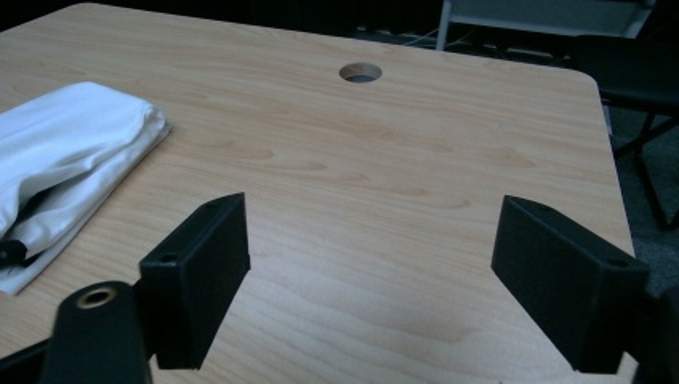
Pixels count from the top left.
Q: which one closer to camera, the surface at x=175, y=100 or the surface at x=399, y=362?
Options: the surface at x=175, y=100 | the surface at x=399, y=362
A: the surface at x=399, y=362
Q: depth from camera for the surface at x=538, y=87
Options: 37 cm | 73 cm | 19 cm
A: 37 cm
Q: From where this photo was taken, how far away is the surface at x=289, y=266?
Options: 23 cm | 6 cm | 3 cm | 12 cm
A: 23 cm
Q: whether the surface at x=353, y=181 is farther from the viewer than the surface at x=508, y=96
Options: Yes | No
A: No
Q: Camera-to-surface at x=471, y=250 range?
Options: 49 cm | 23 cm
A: 23 cm
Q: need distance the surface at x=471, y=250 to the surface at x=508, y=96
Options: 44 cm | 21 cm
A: 21 cm
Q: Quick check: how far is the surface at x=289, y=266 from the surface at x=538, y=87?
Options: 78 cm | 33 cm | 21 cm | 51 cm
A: 33 cm
